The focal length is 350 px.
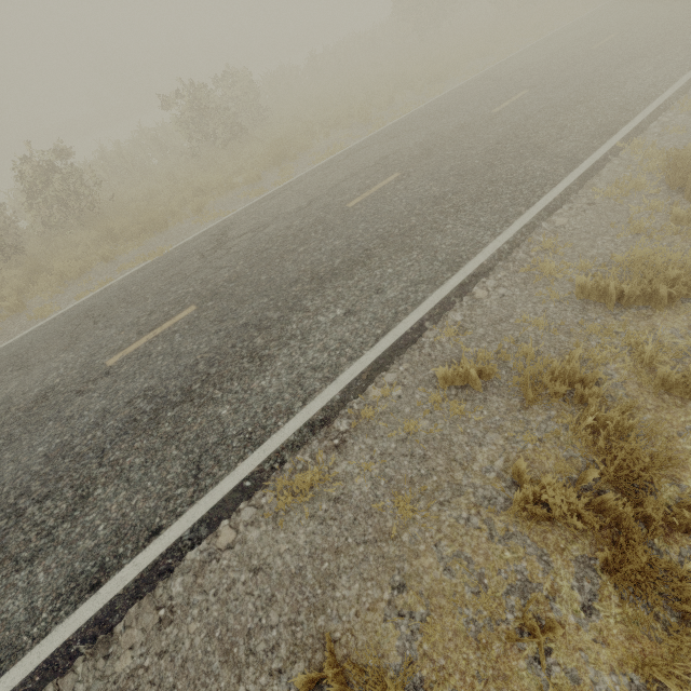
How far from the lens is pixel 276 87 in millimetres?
22625

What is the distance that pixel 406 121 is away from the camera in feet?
38.5

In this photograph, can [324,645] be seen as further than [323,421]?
No

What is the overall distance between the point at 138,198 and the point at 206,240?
6805 millimetres

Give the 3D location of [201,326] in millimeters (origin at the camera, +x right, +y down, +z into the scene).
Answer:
(-2541, -333, 6090)

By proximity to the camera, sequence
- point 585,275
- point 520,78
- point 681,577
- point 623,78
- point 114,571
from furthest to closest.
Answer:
point 520,78
point 623,78
point 585,275
point 114,571
point 681,577

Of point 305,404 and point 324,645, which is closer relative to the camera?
point 324,645

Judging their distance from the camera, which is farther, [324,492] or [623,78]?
[623,78]

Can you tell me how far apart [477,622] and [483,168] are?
8.13 meters

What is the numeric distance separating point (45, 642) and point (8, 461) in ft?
9.31

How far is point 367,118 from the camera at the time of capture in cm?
1334

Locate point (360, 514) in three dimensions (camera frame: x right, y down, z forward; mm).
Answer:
(149, 1722, 3521)

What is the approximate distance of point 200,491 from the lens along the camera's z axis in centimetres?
396

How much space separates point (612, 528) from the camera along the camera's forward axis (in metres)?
2.94

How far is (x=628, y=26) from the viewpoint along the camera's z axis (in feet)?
41.8

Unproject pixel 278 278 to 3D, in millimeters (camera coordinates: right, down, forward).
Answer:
(-1286, -1286, 6586)

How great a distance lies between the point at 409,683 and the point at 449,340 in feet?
11.7

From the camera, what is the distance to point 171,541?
3.66m

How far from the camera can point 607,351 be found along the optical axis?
407cm

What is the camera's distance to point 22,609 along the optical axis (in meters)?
3.51

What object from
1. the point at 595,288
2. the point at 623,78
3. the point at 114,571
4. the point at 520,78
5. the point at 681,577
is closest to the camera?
the point at 681,577

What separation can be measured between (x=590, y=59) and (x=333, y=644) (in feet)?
53.8
